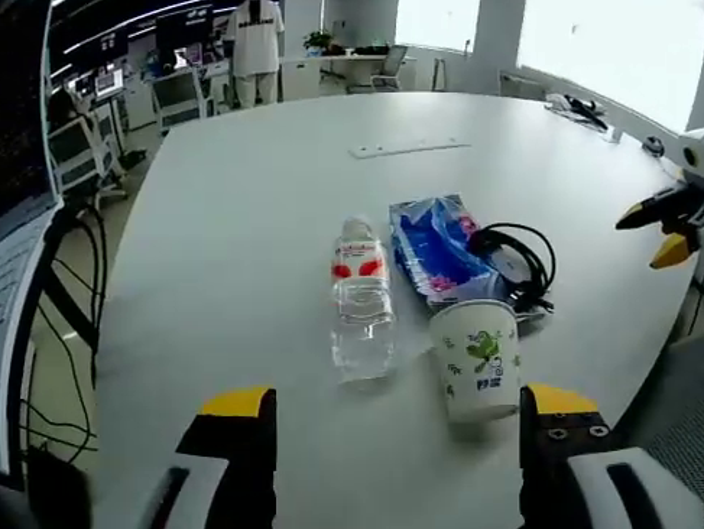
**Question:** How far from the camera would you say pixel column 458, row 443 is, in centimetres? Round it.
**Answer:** 19 cm

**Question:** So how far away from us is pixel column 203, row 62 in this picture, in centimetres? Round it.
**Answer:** 246 cm

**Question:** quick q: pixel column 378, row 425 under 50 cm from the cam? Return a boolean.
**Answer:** true

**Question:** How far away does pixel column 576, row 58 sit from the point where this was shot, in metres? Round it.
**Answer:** 1.62 m

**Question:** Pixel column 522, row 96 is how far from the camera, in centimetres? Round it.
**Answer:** 194 cm

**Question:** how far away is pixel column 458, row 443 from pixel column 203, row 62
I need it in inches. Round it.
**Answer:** 144 in

